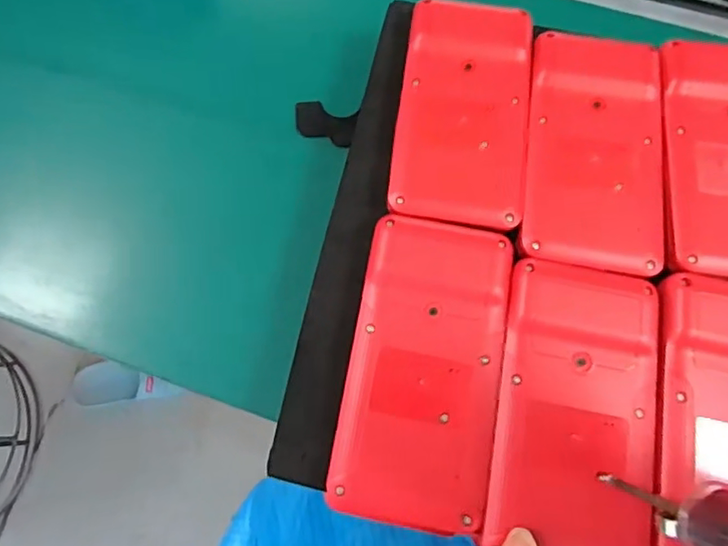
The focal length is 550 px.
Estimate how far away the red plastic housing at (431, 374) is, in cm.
22.9
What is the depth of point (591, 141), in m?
0.25
